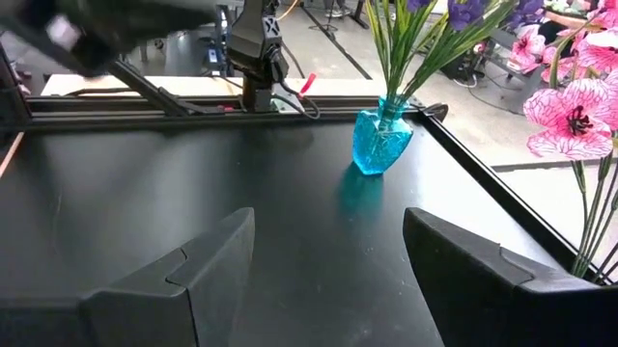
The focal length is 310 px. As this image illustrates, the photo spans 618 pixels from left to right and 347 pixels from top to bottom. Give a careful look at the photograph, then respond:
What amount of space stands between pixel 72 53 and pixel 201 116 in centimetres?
37.7

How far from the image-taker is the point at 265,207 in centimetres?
42.8

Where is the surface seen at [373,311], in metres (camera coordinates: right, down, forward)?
(0.073, 0.155, 0.341)

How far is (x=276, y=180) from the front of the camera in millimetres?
473

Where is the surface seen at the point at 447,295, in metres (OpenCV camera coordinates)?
(0.036, 0.032, 0.080)

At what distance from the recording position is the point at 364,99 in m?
0.695

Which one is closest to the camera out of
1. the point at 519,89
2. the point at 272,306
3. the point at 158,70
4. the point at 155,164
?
the point at 272,306

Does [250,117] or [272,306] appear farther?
[250,117]

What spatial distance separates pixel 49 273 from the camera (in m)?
0.311

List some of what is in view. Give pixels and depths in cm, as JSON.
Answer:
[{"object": "blue vase", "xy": [380, 140], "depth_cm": 46.7}]

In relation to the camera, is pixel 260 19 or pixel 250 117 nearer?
pixel 260 19

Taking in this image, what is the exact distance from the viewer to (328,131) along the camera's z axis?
60.3cm

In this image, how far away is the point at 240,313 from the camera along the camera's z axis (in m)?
0.314

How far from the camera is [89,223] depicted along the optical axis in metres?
0.362

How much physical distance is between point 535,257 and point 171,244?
1.618 ft

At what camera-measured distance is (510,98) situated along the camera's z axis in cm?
297.0

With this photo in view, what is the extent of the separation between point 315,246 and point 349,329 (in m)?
0.105

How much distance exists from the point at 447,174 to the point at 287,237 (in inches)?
13.08
